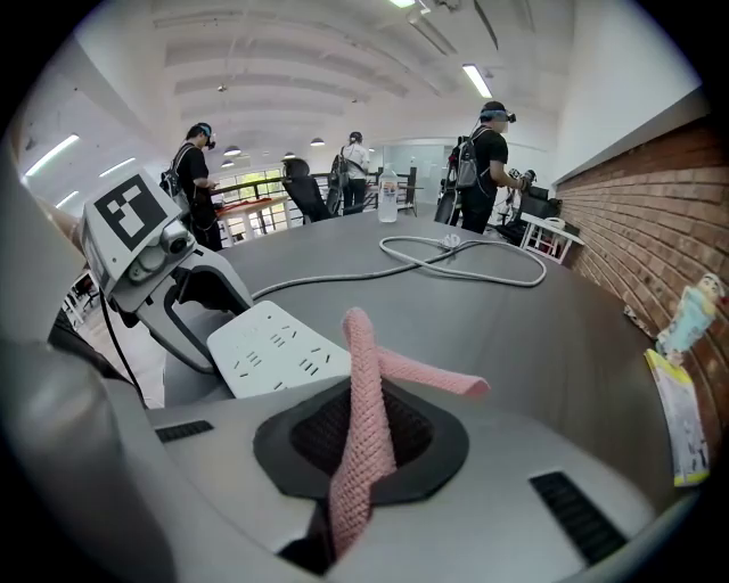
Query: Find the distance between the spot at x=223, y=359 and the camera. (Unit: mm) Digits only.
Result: 118
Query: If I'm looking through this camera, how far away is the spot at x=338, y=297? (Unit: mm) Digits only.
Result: 238
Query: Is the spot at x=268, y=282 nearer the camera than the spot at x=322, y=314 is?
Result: No.
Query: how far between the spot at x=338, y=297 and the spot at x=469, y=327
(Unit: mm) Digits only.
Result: 176
